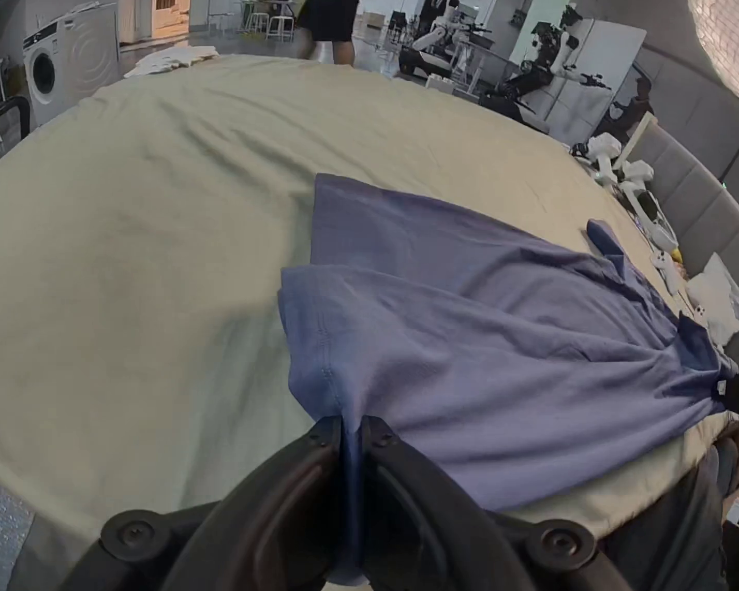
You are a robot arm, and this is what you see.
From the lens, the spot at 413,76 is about 3056 mm away.
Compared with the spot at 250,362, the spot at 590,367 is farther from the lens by 47 mm.
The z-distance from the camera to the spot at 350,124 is 427 mm.
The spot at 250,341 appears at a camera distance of 182 mm.
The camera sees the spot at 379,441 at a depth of 84 mm.
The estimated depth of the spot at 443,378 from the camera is 174 mm.
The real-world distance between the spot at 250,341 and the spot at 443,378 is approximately 126 mm.
